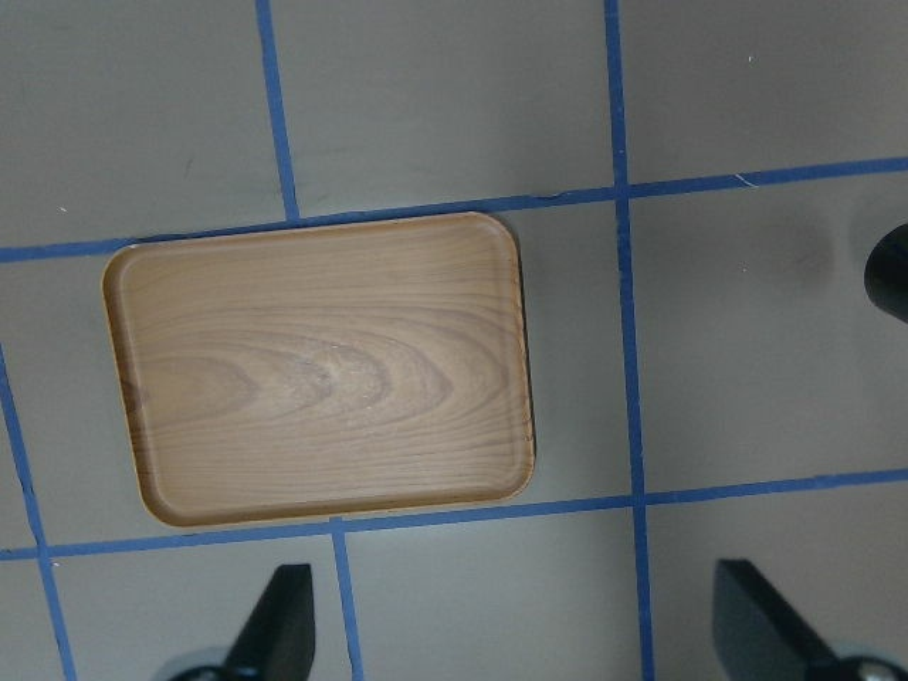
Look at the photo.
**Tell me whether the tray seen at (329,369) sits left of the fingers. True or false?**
True.

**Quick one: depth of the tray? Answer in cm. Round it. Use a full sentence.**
Looking through the camera, the tray is about 51 cm away.

